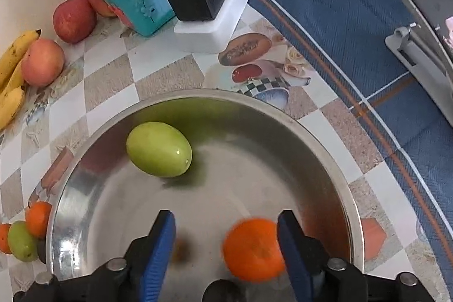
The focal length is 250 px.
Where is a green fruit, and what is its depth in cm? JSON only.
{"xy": [157, 148], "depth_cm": 16.7}
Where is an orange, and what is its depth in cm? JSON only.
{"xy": [251, 250], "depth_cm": 13.3}
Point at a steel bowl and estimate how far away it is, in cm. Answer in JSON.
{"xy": [256, 163], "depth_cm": 17.8}
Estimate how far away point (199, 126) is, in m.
0.19
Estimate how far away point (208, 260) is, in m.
0.16
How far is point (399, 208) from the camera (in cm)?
14.1
